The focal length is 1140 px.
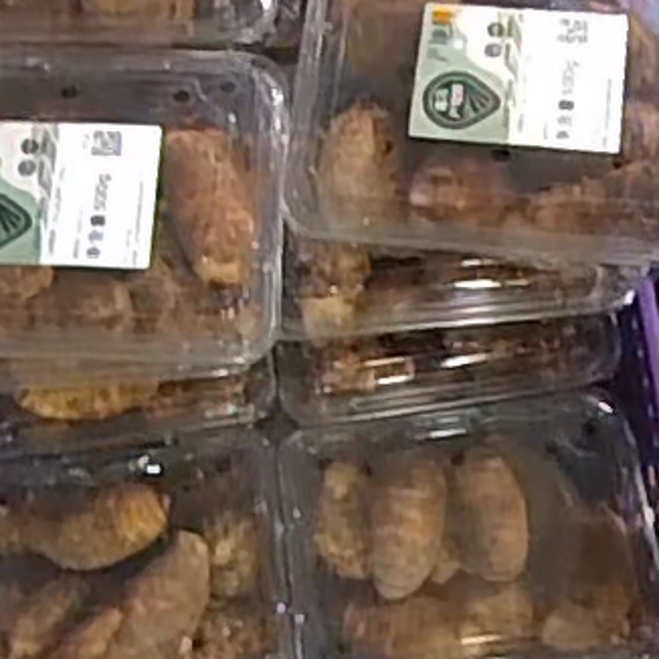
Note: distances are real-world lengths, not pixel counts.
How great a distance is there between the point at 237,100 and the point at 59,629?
261mm

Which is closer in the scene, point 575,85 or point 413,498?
point 575,85

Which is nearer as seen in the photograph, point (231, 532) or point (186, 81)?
point (186, 81)

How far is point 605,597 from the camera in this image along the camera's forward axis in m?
0.526

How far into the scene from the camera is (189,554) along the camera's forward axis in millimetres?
538

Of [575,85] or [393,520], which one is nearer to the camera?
[575,85]

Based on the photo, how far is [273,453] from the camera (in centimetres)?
56.7

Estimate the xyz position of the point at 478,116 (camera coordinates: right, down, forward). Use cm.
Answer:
(5.7, -8.2, 44.0)

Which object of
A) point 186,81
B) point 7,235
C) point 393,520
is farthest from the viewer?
point 393,520

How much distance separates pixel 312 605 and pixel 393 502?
0.213ft

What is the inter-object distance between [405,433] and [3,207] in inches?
9.14

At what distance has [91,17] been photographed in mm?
480

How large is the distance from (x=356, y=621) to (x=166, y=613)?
0.300 feet

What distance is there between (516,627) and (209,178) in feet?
0.865

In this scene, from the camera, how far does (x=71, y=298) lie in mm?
458

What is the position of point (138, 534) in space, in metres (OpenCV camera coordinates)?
(-0.092, 0.099, 0.550)

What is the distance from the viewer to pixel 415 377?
1.878 ft

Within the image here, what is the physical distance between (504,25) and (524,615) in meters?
0.278

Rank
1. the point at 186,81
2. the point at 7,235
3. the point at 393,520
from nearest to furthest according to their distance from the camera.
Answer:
the point at 7,235, the point at 186,81, the point at 393,520

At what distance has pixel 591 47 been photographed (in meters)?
0.445

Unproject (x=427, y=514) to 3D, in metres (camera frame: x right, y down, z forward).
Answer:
(0.047, 0.088, 0.545)

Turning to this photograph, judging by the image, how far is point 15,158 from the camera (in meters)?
0.441

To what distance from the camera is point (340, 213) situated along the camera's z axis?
458 millimetres
